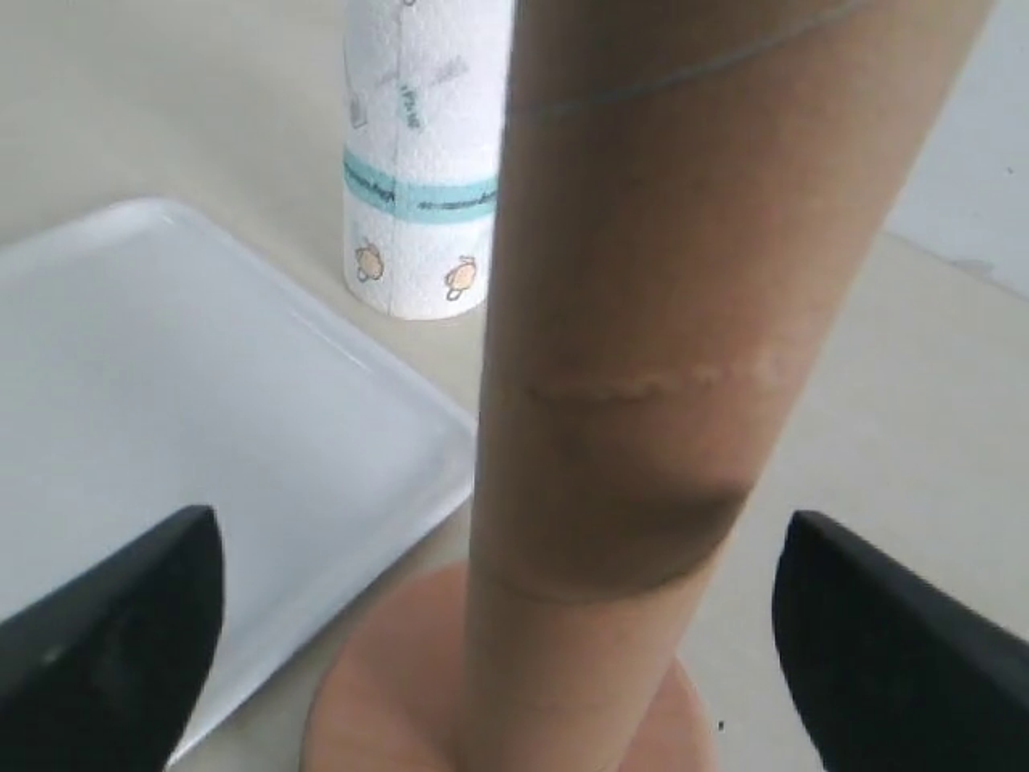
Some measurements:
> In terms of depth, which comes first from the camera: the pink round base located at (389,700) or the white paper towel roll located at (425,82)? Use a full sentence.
Checking the pink round base located at (389,700) against the white paper towel roll located at (425,82), the one with less depth is the pink round base.
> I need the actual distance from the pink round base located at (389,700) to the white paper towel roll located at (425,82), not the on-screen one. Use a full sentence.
The white paper towel roll located at (425,82) lies at a distance from the pink round base located at (389,700) of about 22.8 cm.
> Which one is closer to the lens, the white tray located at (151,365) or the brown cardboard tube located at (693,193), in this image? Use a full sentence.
Looking at the white tray located at (151,365) and the brown cardboard tube located at (693,193), what sits nearer the lens is the brown cardboard tube.
